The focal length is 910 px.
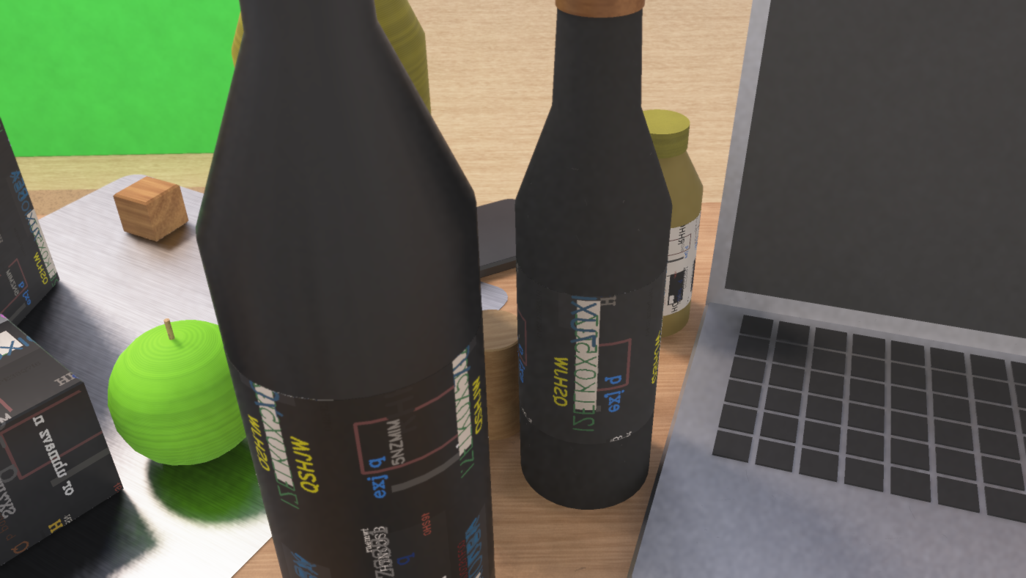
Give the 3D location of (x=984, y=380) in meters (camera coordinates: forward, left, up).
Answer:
(0.447, -0.232, -0.045)

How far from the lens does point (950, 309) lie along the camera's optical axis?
1.538 ft

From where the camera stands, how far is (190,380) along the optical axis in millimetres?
393

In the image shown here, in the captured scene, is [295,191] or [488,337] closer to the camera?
[295,191]

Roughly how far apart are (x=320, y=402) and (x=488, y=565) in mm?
112

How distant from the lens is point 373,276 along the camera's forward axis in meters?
0.22

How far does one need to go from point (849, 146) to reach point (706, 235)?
0.450 ft

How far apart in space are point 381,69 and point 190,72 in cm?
245.5

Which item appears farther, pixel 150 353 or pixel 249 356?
pixel 150 353

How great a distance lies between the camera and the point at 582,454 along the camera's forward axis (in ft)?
1.25

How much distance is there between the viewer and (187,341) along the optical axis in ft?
1.33

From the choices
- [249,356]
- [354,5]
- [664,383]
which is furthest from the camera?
[664,383]

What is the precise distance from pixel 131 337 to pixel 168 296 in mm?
41

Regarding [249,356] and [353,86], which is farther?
[249,356]

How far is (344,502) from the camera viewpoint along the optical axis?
0.26 meters

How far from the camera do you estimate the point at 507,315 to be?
427 mm

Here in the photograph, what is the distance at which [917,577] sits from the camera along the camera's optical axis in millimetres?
354

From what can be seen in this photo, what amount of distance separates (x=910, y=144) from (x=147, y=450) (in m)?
0.39

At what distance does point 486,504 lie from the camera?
0.30 m

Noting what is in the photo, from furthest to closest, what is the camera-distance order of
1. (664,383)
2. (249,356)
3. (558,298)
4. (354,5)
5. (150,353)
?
(664,383) → (150,353) → (558,298) → (249,356) → (354,5)

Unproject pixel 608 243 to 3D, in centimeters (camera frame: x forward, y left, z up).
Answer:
(32.3, -3.4, 1.6)

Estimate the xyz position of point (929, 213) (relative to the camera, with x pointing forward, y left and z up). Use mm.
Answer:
(462, -212, 38)

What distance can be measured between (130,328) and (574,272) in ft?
1.00
